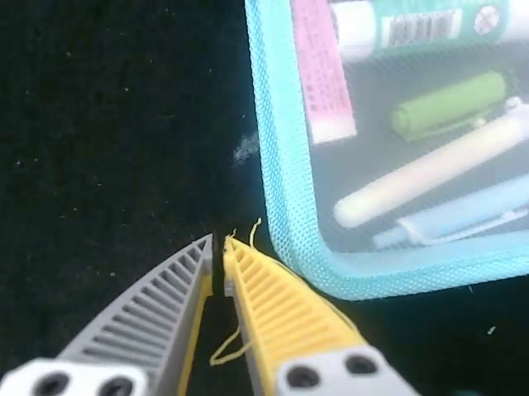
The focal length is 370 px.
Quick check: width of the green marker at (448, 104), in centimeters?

1.6 centimeters.

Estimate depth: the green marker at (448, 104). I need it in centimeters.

14.4 centimeters.

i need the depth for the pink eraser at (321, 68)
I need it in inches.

5.5 inches.

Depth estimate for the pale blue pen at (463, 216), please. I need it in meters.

0.141 meters.

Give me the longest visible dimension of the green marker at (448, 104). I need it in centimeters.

4.9 centimeters.

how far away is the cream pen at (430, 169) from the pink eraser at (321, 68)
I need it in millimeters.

56 millimeters.

